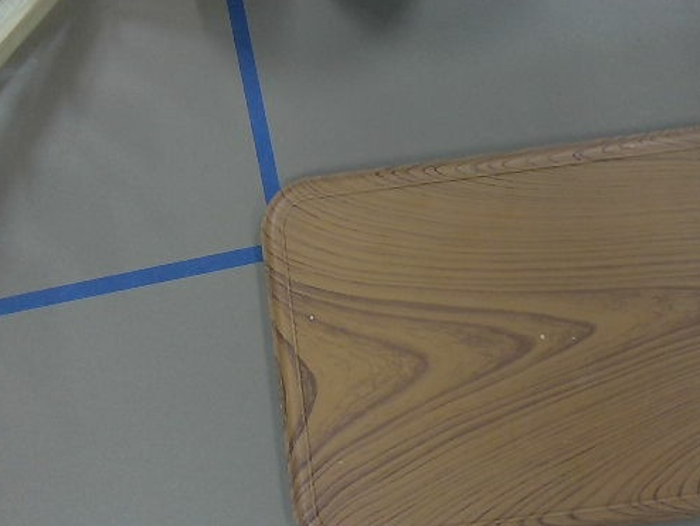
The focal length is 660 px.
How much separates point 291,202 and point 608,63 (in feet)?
0.69

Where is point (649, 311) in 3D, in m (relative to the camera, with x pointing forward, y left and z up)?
(0.374, -0.169, -0.027)

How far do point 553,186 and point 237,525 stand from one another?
265 millimetres

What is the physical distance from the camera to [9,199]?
1.304 feet

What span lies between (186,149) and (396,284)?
0.15 metres

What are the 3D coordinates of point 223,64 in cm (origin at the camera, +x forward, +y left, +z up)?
(40.2, 7.8, 12.3)

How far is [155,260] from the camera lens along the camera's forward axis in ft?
1.29

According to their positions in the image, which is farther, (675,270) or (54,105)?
(54,105)

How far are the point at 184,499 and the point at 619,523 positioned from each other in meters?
0.24

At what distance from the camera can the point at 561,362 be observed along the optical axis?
0.37 m

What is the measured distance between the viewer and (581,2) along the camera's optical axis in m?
0.40

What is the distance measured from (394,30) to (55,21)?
8.33 inches

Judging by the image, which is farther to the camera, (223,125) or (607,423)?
(223,125)

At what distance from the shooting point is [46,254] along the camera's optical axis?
394 millimetres

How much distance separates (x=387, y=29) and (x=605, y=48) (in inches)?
5.29

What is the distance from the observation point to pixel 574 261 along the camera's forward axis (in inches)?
14.78

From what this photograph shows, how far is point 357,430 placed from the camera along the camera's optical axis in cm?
37.6

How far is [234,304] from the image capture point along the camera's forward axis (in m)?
0.39

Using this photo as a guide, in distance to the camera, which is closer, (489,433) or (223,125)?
(489,433)

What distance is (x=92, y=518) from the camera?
1.255 ft

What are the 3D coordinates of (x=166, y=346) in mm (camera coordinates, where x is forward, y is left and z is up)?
(389, 108, -49)
